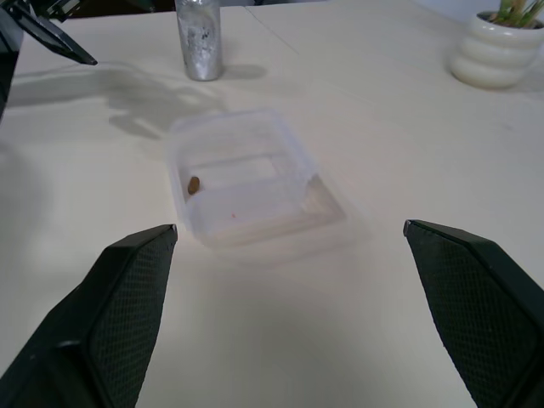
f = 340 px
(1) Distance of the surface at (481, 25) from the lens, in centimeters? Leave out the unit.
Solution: 44.4
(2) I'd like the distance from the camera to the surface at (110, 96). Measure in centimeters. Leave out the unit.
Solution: 41.9
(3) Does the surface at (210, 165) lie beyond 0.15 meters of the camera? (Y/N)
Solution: Y
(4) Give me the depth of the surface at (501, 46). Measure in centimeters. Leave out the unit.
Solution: 44.0
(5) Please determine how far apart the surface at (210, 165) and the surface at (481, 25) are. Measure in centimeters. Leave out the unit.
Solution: 41.3
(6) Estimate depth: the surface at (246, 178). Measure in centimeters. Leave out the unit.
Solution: 31.7
